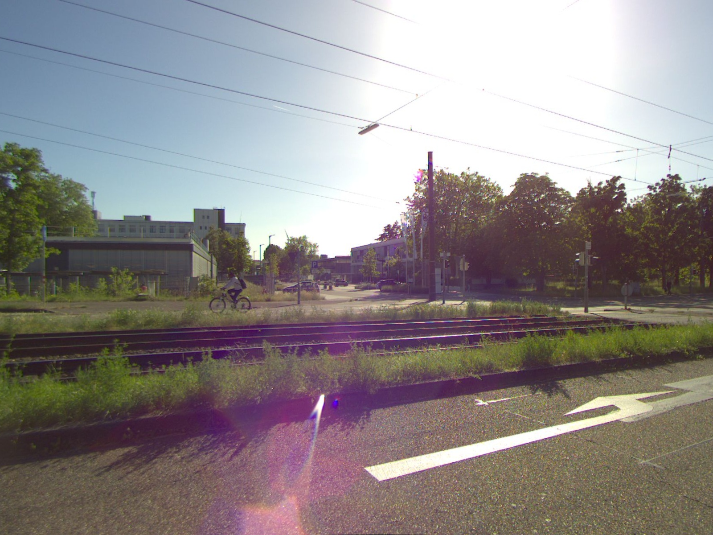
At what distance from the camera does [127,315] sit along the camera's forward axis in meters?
11.5

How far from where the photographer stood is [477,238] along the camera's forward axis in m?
49.8

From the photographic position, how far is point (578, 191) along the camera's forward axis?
43836mm

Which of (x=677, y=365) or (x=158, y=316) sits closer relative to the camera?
(x=677, y=365)

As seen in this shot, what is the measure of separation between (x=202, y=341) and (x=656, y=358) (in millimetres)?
8919

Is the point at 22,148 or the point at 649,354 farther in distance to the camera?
the point at 22,148

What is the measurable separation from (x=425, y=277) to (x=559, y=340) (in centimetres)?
2596

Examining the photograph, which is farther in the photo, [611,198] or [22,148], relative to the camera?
[611,198]

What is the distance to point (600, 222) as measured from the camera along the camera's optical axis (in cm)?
4273

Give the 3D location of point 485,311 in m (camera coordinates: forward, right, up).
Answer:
(16.58, 4.97, -1.61)

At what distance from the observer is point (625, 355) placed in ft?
24.5

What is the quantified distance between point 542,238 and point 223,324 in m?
38.6

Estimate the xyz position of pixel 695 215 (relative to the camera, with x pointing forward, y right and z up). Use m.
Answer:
(48.22, 38.96, 5.74)

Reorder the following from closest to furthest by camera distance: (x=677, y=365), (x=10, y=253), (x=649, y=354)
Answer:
(x=677, y=365)
(x=649, y=354)
(x=10, y=253)

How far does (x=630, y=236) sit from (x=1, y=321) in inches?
1995

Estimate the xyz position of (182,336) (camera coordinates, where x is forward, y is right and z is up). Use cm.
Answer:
(1056, -407, -157)

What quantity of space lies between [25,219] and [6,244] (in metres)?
1.43

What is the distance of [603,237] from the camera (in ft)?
139

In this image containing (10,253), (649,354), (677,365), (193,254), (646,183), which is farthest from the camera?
(646,183)

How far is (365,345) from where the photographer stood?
9.34 metres

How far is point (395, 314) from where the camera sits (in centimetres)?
1463

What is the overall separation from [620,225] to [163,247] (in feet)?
169

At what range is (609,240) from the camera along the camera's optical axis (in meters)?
42.4
